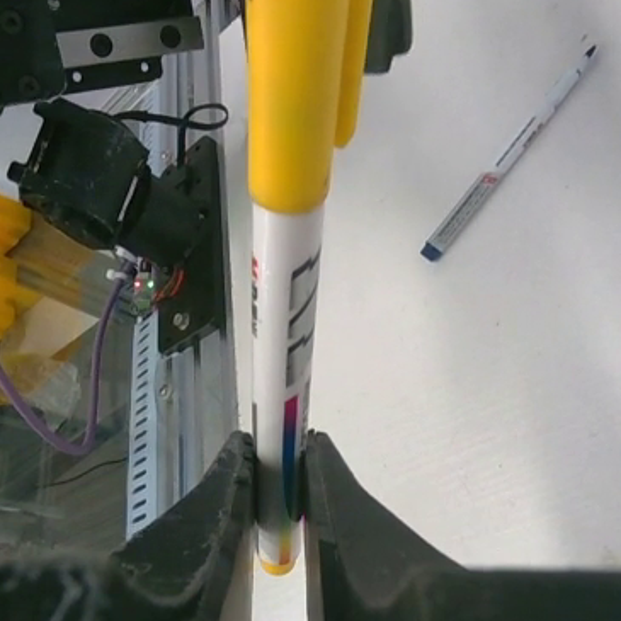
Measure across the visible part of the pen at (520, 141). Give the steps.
True span ≈ 13.5 cm
Edge pixels: (427, 257), (596, 48)
Apparent span = sqrt((596 - 427)^2 + (257 - 48)^2) = 269 px
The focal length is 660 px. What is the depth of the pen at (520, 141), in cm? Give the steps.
Depth = focal length * true span / apparent span = 660 * 13.5 / 269 = 33.1 cm
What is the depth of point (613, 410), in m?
0.28
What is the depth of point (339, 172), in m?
0.45
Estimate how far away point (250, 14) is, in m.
0.07
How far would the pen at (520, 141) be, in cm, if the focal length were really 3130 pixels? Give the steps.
Depth = focal length * true span / apparent span = 3130 * 13.5 / 269 = 157.1 cm
